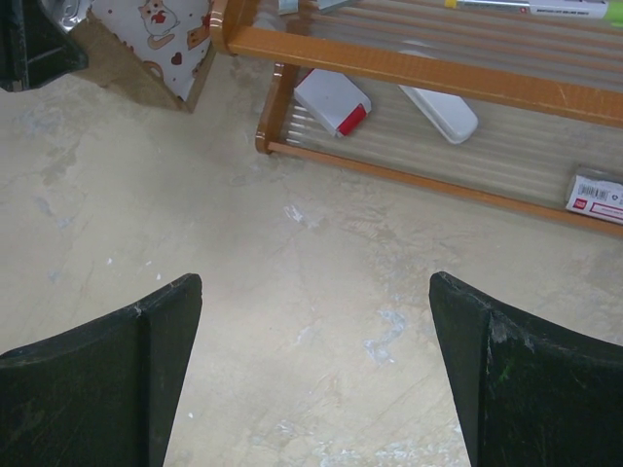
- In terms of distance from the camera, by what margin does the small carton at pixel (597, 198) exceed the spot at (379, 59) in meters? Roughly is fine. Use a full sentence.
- The front-to-back separation from the spot at (379, 59) back to the small carton at pixel (597, 198) is 0.09 meters.
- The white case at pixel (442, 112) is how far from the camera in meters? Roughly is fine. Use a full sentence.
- The white case at pixel (442, 112) has a depth from the camera of 0.37 meters.
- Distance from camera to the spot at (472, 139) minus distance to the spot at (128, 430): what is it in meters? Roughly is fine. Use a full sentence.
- Along the optical axis, the spot at (472, 139) lies beyond the spot at (128, 430) by 0.31 meters.
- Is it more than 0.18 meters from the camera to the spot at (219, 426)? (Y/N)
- Y
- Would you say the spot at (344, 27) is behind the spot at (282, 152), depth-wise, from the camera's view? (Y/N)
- N
